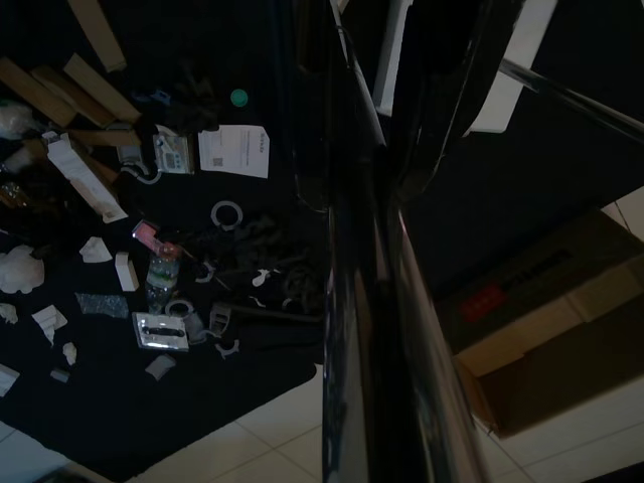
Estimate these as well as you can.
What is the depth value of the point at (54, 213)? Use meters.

0.749 meters.

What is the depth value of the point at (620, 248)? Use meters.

0.703 meters.

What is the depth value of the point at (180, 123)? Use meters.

0.689 meters.

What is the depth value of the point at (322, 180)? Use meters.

0.092 meters.

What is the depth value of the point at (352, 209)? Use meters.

0.078 meters.

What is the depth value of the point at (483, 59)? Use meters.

0.063 meters.

